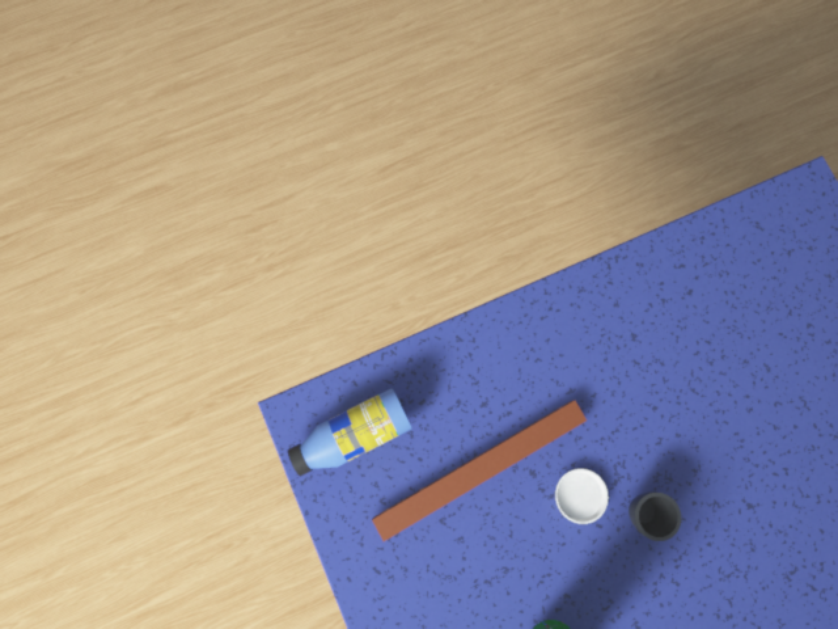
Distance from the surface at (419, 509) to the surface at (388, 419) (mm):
99 millimetres
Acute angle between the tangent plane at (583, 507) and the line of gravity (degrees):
90°
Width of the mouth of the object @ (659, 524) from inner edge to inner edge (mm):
39 millimetres
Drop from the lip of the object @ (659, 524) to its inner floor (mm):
36 millimetres
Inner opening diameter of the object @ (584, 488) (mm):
51 millimetres
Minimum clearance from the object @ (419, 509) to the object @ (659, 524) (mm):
88 millimetres
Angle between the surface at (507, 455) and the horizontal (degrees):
0°
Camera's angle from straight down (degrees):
10°
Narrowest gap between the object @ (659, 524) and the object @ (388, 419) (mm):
233 millimetres
